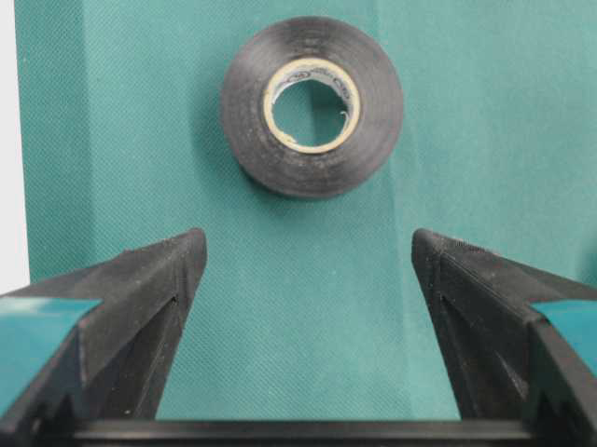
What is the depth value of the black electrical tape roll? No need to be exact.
9 inches.
